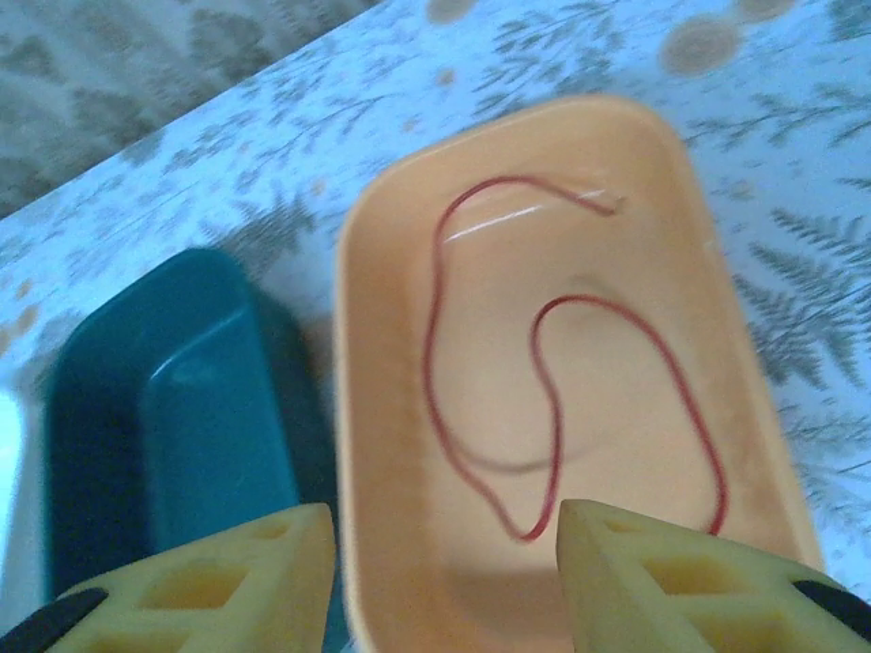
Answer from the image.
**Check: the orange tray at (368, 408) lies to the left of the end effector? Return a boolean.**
True

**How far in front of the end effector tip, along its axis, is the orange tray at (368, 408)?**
About 13.9 centimetres

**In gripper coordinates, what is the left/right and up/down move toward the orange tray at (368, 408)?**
Left 3.3 centimetres and down 6.8 centimetres

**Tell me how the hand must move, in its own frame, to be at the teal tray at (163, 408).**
Left 19.1 centimetres, down 13.6 centimetres and forward 24.1 centimetres

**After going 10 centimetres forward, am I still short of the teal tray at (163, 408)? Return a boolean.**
True

